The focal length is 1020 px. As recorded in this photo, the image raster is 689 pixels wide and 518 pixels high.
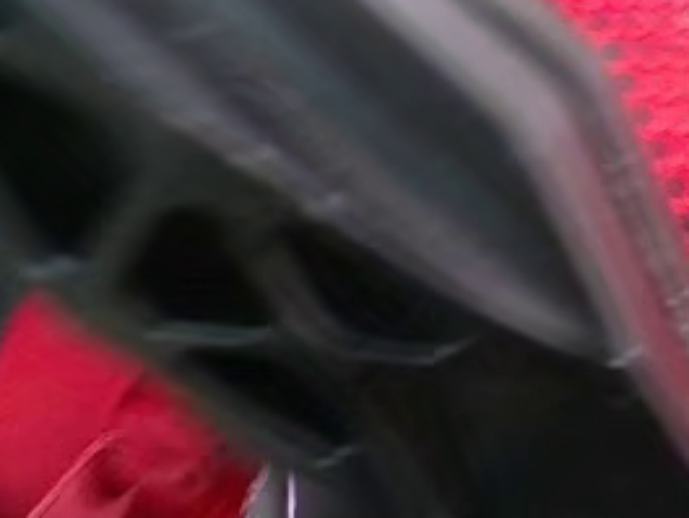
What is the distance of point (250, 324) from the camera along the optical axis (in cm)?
6.3

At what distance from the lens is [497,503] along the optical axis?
0.204 feet

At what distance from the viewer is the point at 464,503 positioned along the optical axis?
0.063 m

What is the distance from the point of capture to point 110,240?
63mm

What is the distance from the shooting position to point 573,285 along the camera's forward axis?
0.190ft

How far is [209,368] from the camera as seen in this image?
0.211ft

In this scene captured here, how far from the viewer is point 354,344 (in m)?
0.061

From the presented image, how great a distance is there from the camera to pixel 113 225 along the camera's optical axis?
0.062 meters

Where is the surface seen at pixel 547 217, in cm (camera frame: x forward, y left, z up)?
(5.8, -1.1, 0.2)

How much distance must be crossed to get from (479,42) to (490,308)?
0.015 metres

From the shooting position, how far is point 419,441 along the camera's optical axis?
0.063 metres

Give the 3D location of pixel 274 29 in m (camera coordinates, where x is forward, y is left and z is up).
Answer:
(0.059, 0.004, 0.013)

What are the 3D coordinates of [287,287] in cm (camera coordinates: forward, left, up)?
(6.0, 0.3, -0.2)

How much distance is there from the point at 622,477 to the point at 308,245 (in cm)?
2.2

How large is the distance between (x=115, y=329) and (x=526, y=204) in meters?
0.027
